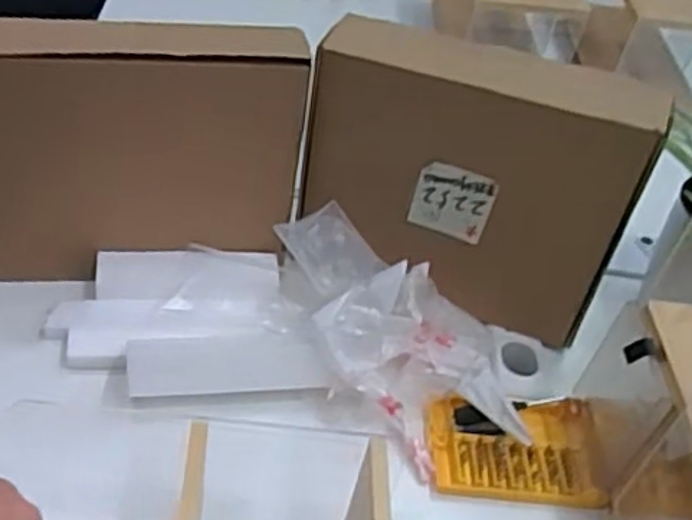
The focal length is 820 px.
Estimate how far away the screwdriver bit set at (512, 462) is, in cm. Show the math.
Edges: (430, 454), (595, 456)
True span ≈ 15.6 cm
Span in pixels = √((595 - 430)² + (456 - 454)²) = 165 px
Depth = focal length × true span / span in pixels = 820 × 15.6 / 165 = 77.5 cm
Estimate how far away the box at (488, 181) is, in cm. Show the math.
Edges: (315, 57), (647, 186)
True span ≈ 35.4 cm
Span in pixels = √((647 - 315)² + (186 - 57)²) = 356 px
Depth = focal length × true span / span in pixels = 820 × 35.4 / 356 = 81.5 cm
